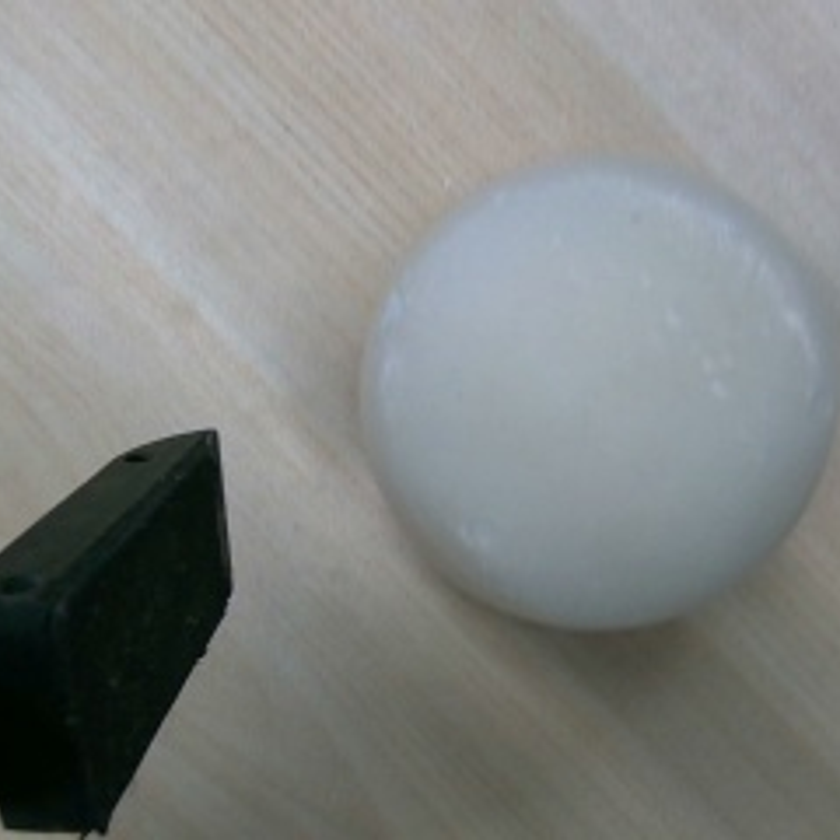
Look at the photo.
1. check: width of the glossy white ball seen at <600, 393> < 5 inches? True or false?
true
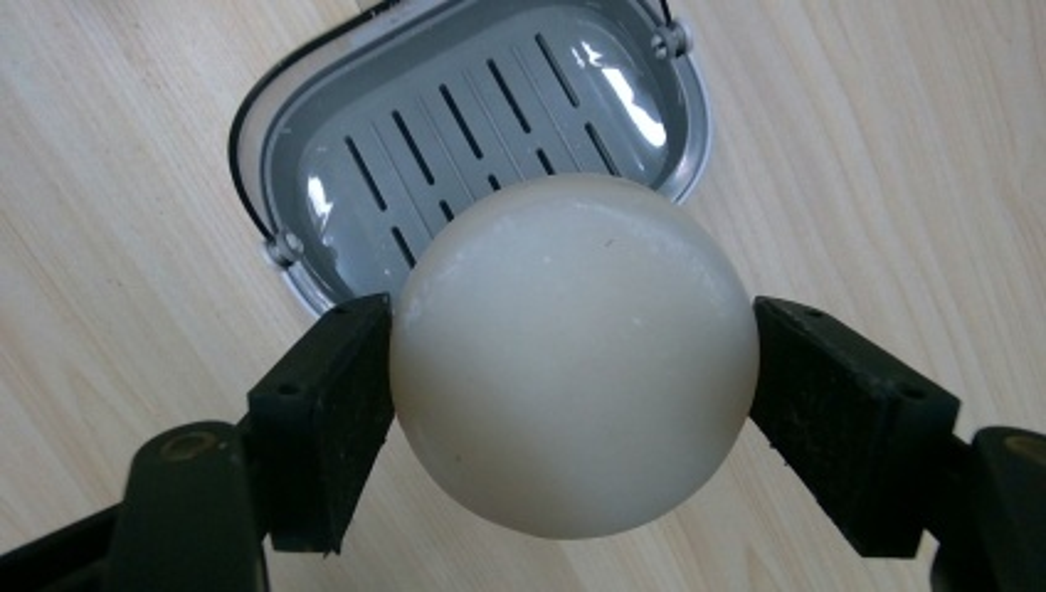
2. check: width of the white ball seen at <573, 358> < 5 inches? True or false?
true
